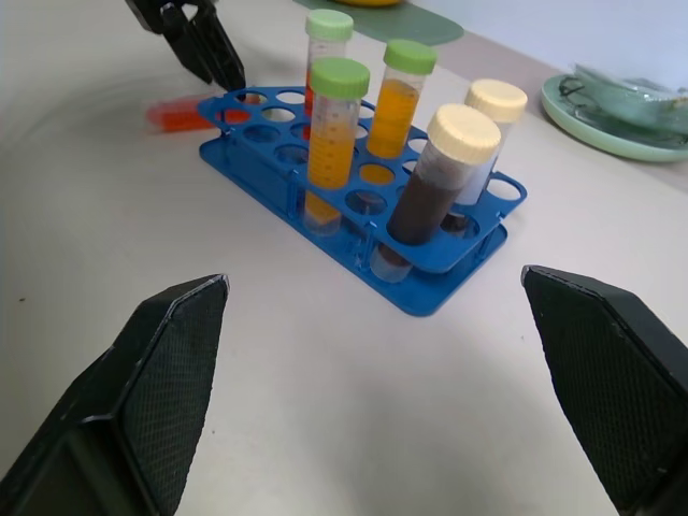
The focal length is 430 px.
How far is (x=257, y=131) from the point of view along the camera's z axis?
33.0 centimetres

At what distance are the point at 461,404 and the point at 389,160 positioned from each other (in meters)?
0.18

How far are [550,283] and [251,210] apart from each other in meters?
0.26

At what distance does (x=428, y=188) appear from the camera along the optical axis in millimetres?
225

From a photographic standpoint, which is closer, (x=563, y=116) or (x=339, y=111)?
(x=339, y=111)

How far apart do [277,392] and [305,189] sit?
143mm

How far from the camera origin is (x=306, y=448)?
20.1 cm

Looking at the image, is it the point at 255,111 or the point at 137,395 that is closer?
the point at 137,395

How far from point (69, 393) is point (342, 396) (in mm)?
175

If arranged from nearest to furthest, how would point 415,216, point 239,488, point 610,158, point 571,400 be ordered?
1. point 571,400
2. point 239,488
3. point 415,216
4. point 610,158

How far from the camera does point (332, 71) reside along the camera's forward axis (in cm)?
24.4

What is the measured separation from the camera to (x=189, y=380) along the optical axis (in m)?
0.08

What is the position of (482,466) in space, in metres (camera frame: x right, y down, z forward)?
(0.068, 0.099, 0.200)

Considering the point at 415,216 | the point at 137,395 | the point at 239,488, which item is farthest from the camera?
the point at 415,216

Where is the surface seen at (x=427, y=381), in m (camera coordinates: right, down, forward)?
(0.049, 0.069, 0.234)

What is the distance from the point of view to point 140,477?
6.0 centimetres

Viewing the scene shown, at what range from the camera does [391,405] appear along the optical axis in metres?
0.22

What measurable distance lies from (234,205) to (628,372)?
293 millimetres

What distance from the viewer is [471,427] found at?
214 mm

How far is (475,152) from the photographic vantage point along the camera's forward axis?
203 mm

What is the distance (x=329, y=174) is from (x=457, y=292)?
11.7cm

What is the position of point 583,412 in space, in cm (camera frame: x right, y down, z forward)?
(4.5, 2.9, 7.7)

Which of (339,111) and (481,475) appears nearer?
(481,475)
